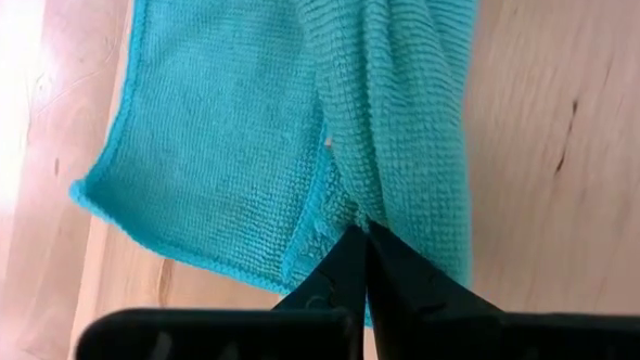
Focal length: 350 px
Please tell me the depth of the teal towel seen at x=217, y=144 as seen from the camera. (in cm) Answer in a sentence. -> The teal towel seen at x=217, y=144 lies at roughly 13.8 cm from the camera.
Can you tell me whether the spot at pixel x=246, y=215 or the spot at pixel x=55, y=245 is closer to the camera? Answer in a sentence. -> Of the spot at pixel x=246, y=215 and the spot at pixel x=55, y=245, nearest the camera position is the spot at pixel x=246, y=215.
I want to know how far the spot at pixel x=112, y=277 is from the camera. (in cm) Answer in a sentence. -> The camera is separated from the spot at pixel x=112, y=277 by 15.3 cm.
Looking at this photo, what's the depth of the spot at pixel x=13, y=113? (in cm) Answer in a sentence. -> The camera is separated from the spot at pixel x=13, y=113 by 16.9 cm.
